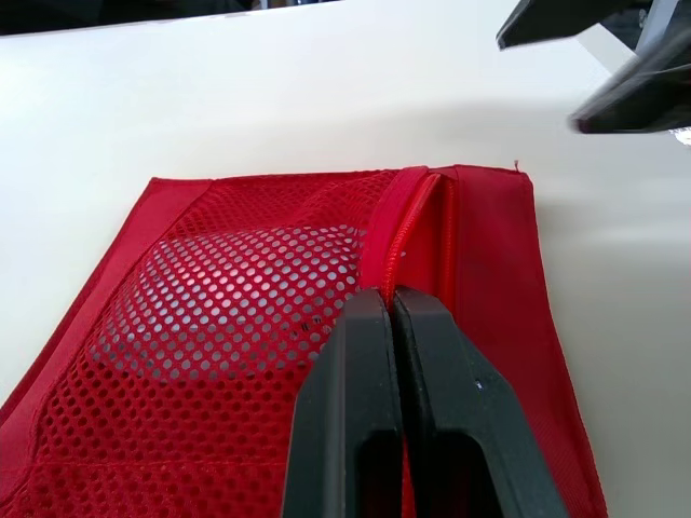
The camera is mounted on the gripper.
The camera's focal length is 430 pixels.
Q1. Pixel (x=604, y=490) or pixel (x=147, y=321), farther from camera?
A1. pixel (x=147, y=321)

